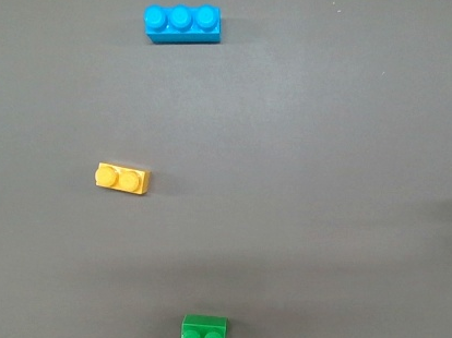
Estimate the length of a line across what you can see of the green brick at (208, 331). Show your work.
Real size ≈ 6.1 cm
Opposite edges: (181, 330), (224, 333)
Size in pixels = √((224 − 181)² + (333 − 330)²) = 43 px
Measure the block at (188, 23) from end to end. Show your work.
Real size ≈ 9.6 cm
Opposite edges: (144, 23), (221, 23)
Size in pixels = 221 − 144 = 77 px
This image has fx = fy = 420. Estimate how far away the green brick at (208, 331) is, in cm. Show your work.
Depth = focal length × real size ÷ size in pixels = 420 × 6.1 ÷ 43 = 59.6 cm
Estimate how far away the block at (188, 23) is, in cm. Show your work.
Depth = focal length × real size ÷ size in pixels = 420 × 9.6 ÷ 77 = 52.4 cm
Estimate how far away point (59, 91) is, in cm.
58.2
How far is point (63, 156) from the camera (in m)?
0.598
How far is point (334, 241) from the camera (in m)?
0.618
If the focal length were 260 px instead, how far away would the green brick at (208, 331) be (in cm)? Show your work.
Depth = focal length × real size ÷ size in pixels = 260 × 6.1 ÷ 43 = 36.9 cm
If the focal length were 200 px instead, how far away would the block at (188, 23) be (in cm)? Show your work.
Depth = focal length × real size ÷ size in pixels = 200 × 9.6 ÷ 77 = 24.9 cm
